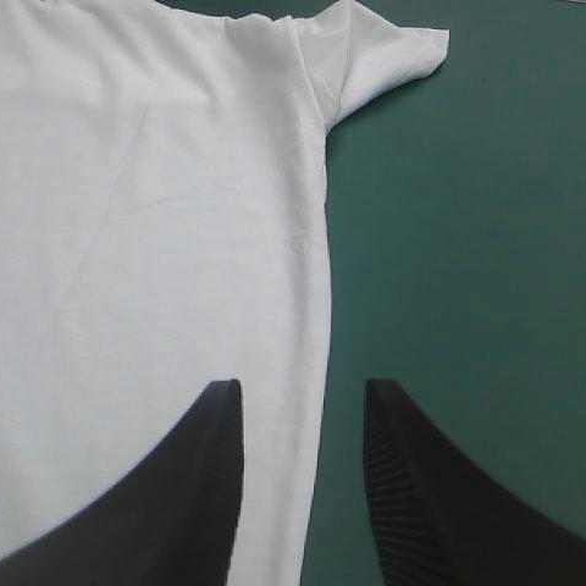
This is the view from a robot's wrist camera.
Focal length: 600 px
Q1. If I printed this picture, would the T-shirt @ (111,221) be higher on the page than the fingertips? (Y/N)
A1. Y

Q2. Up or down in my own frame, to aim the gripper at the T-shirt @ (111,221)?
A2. down

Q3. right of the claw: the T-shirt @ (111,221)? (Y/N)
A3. N

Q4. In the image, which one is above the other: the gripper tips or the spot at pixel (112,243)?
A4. the spot at pixel (112,243)

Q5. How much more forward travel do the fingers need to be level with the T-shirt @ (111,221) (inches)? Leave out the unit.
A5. 10.9

